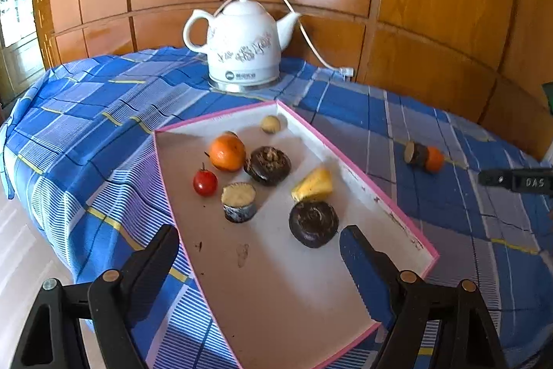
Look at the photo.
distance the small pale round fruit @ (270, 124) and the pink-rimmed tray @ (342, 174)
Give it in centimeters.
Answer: I'd say 11.5 centimeters.
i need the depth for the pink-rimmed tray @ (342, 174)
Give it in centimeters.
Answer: That's 25.7 centimeters.
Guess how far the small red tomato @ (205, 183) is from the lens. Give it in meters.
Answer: Looks like 0.229 meters.
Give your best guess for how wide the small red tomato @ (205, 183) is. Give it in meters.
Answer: I'd say 0.026 meters.
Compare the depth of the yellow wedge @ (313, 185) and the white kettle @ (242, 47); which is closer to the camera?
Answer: The yellow wedge is the nearer one.
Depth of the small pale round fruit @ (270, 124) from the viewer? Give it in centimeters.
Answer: 31.0 centimeters or so.
